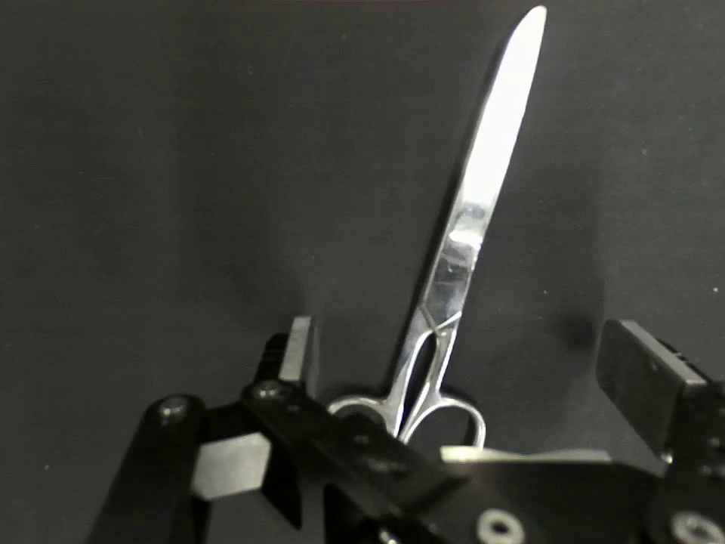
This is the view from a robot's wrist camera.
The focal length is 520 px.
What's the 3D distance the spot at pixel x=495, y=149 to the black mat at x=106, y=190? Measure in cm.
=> 11.4
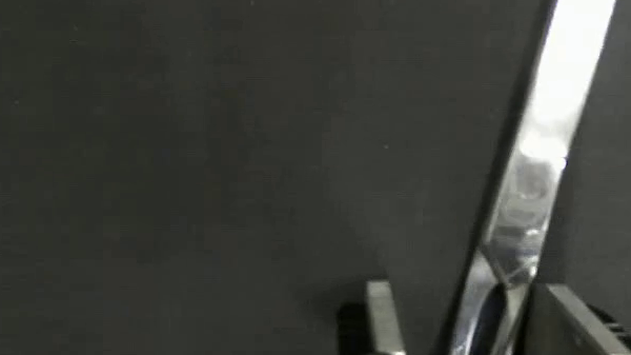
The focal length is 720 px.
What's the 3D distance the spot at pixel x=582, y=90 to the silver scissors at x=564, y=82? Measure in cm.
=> 0.4
